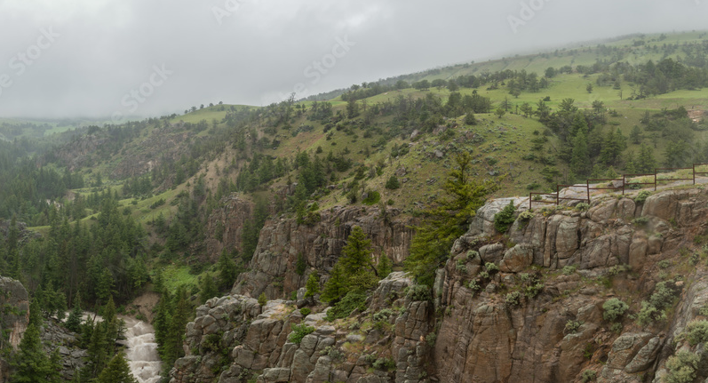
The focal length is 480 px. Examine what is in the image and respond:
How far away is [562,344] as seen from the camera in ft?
80.7

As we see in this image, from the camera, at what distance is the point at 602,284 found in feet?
80.4

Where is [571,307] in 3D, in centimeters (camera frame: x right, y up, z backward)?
(1133, -603, -2489)

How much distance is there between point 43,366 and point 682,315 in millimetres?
72546

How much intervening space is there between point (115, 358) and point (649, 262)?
61.6 metres

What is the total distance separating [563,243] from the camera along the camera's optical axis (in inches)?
1039

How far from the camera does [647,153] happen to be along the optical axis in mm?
78741

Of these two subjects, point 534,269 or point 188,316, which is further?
point 188,316

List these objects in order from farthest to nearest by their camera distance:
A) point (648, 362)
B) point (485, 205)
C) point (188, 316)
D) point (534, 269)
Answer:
1. point (188, 316)
2. point (485, 205)
3. point (534, 269)
4. point (648, 362)

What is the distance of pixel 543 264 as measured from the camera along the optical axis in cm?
2701

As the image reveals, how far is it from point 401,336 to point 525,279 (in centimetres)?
1012

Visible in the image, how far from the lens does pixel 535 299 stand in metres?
26.2

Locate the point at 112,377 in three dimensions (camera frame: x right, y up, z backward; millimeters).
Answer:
(-30143, -23211, -59382)

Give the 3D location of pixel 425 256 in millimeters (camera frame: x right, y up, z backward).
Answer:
(5540, -5026, -36956)

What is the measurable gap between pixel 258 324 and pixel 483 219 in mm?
22394

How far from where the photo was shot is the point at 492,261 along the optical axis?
2882cm

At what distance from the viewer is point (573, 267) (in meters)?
25.7

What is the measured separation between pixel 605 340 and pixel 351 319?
20468 millimetres

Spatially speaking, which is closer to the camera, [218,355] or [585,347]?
[585,347]

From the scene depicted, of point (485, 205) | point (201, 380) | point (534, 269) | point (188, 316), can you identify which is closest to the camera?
point (534, 269)

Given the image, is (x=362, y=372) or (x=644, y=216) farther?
(x=362, y=372)

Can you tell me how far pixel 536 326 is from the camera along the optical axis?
25903 millimetres

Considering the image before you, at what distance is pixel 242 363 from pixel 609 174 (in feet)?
194
